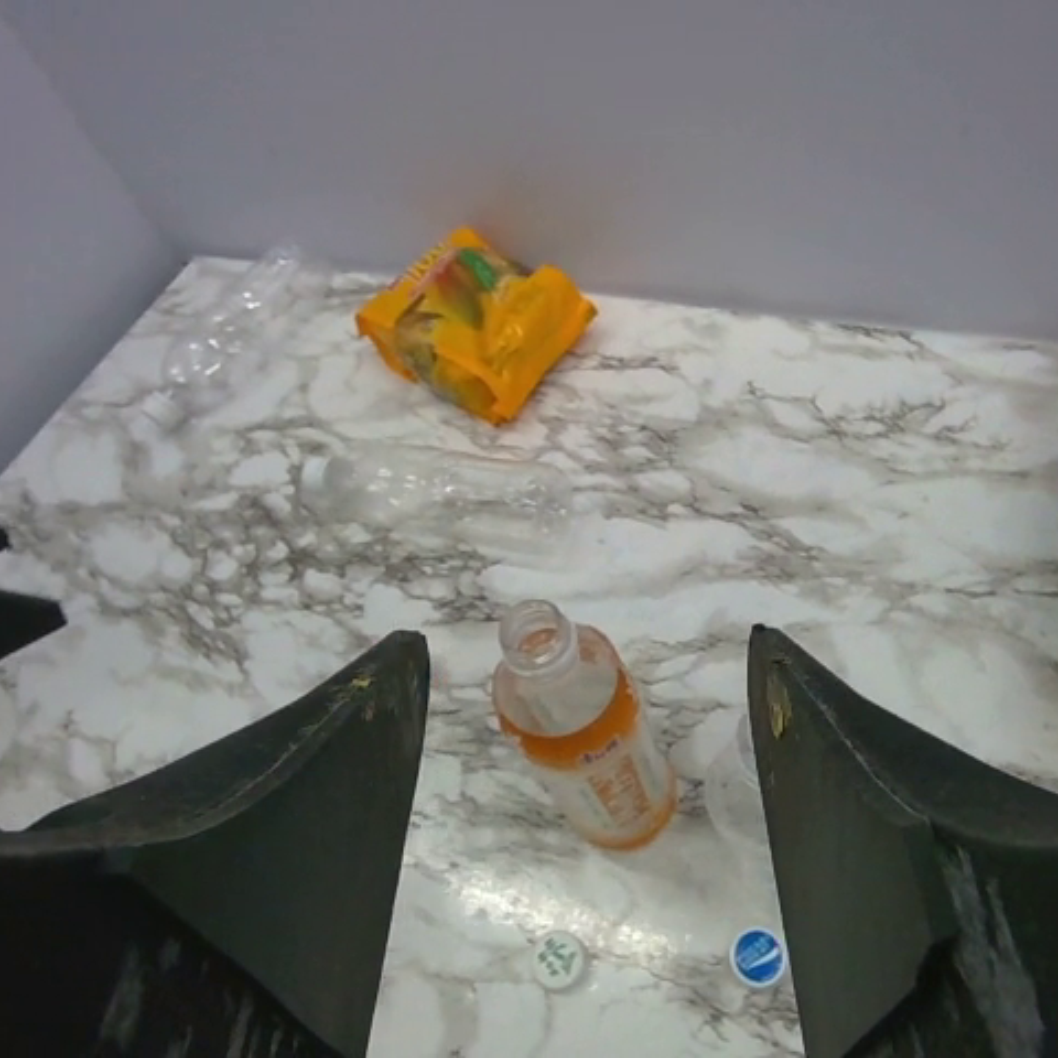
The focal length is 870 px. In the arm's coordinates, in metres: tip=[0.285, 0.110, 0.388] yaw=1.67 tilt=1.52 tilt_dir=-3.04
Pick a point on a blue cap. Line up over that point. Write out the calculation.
Blue cap: pixel (757, 955)
Where the gripper would land: (734, 1005)
Error right in the picture ≈ 0.014 m
Error up in the picture ≈ 0.020 m
Picture right, in the arm's axes = (cos(yaw), sin(yaw)) = (cos(1.67), sin(1.67)) = (-0.099, 0.995)
Picture up, in the arm's axes = (-sin(yaw), cos(yaw)) = (-0.995, -0.099)
Move = error right * picture right + error up * picture up = 0.014 * (-0.099, 0.995) + 0.020 * (-0.995, -0.099) = (-0.021, 0.012) m
New position = tip + move = (0.285, 0.110) + (-0.021, 0.012) = (0.264, 0.122) m
Length of the move = sqrt((-0.021)^2 + 0.012^2) = 0.024 m
Lined up before the move (within 0.02 m)? 0.024 >= 0.02, so no
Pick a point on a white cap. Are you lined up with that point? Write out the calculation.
White cap: pixel (556, 957)
Where the gripper would land: (734, 1005)
Error right in the picture ≈ -0.095 m
Error up in the picture ≈ 0.027 m
Picture right, in the arm's axes = (cos(yaw), sin(yaw)) = (cos(1.67), sin(1.67)) = (-0.099, 0.995)
Picture up, in the arm's axes = (-sin(yaw), cos(yaw)) = (-0.995, -0.099)
Move = error right * picture right + error up * picture up = -0.095 * (-0.099, 0.995) + 0.027 * (-0.995, -0.099) = (-0.017, -0.097) m
New position = tip + move = (0.285, 0.110) + (-0.017, -0.097) = (0.268, 0.013) m
Length of the move = sqrt((-0.017)^2 + (-0.097)^2) = 0.098 m
Lined up (within 0.02 m)? 0.098 >= 0.02, so no
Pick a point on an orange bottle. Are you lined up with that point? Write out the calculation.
Orange bottle: pixel (583, 741)
Where the gripper would land: (734, 1005)
Error right in the picture ≈ -0.045 m
Error up in the picture ≈ 0.075 m
Picture right, in the arm's axes = (cos(yaw), sin(yaw)) = (cos(1.67), sin(1.67)) = (-0.099, 0.995)
Picture up, in the arm's axes = (-sin(yaw), cos(yaw)) = (-0.995, -0.099)
Move = error right * picture right + error up * picture up = -0.045 * (-0.099, 0.995) + 0.075 * (-0.995, -0.099) = (-0.070, -0.052) m
New position = tip + move = (0.285, 0.110) + (-0.070, -0.052) = (0.215, 0.058) m
Length of the move = sqrt((-0.070)^2 + (-0.052)^2) = 0.087 m
Lined up (within 0.02 m)? 0.087 >= 0.02, so no
